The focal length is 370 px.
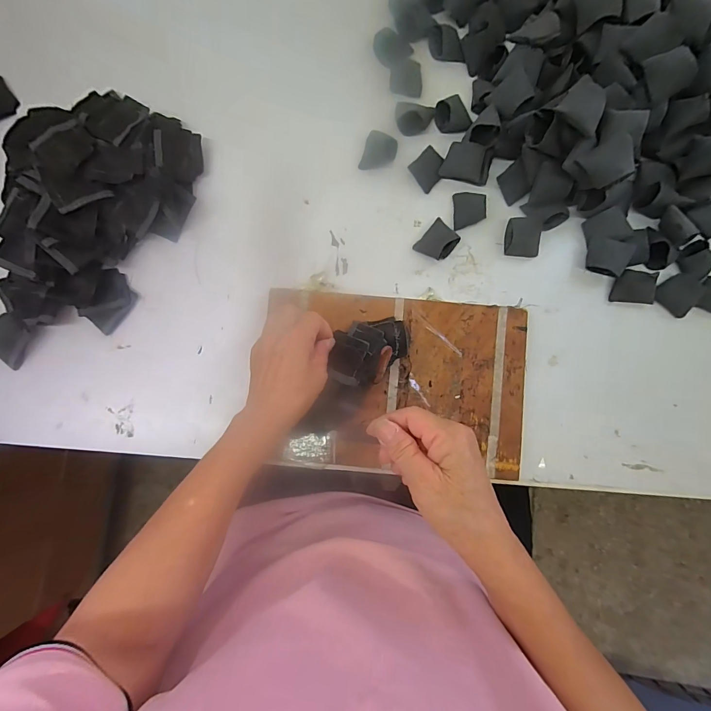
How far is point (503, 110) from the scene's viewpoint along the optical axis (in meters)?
0.385

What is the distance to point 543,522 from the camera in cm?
110.2

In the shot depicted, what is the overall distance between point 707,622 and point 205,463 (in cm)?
155.1

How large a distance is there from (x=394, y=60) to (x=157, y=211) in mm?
317

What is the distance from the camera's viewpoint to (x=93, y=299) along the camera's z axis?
39.0cm

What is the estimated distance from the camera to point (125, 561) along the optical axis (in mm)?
276

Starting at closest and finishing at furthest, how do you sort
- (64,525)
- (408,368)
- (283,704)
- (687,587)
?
(283,704) → (408,368) → (64,525) → (687,587)

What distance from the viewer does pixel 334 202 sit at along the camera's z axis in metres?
0.414

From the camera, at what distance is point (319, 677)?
0.211 meters

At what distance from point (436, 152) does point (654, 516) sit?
4.139 feet

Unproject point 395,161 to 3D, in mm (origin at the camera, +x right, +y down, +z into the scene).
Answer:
(44, -216, 412)

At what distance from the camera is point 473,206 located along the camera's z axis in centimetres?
40.2

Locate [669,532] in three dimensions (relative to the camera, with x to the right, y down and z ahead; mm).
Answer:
(922, 518, 1083)

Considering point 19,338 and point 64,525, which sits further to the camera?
point 64,525

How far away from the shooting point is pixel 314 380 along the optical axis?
1.081ft

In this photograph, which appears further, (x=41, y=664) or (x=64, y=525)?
(x=64, y=525)

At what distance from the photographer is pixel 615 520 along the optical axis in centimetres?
111.1

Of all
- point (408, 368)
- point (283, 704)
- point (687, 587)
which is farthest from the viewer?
point (687, 587)

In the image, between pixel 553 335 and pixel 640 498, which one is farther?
pixel 640 498

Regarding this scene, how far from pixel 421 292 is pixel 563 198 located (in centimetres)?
17.6

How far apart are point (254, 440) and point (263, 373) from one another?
57 millimetres

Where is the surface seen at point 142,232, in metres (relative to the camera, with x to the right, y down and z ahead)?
(-0.227, -0.131, 0.393)

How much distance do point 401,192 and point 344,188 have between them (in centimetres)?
6.5
